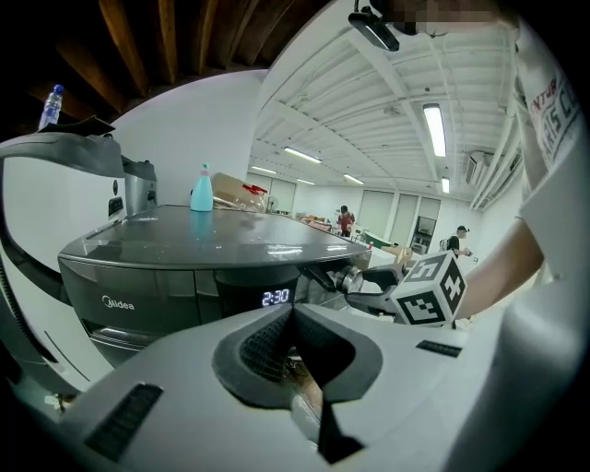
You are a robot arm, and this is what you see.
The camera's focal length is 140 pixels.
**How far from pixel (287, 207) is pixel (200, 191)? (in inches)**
215.0

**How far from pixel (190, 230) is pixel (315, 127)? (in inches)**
120.5

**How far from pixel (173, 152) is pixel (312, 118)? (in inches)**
94.3

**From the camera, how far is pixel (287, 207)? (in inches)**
227.8

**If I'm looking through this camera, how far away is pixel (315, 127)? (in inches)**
91.2

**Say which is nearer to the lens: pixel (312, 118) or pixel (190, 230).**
pixel (190, 230)

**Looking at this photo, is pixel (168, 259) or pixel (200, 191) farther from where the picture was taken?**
pixel (200, 191)

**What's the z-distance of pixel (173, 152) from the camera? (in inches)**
37.5

